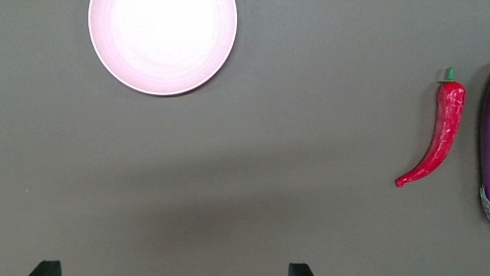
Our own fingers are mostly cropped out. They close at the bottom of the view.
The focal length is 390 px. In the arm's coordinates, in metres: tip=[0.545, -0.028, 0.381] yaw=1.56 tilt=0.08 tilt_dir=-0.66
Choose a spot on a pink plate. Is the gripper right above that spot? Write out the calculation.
Pink plate: at (163, 11)
Where the gripper would land: (206, 128)
Gap right in the picture ≈ -0.056 m
Gap up in the picture ≈ 0.161 m
Picture right, in the arm's axes = (cos(yaw), sin(yaw)) = (cos(1.56), sin(1.56)) = (0.011, 1.000)
Picture up, in the arm's axes = (-sin(yaw), cos(yaw)) = (-1.000, 0.011)
Move = gap right × picture right + gap up × picture up = -0.056 × (0.011, 1.000) + 0.161 × (-1.000, 0.011) = (-0.162, -0.054) m
Goal = tip + move = (0.545, -0.028) + (-0.162, -0.054) = (0.383, -0.082) m
Distance to move = √((-0.162)² + (-0.054)²) = 0.171 m
Lined up (within 0.02 m)? 0.171 ≥ 0.02, so no
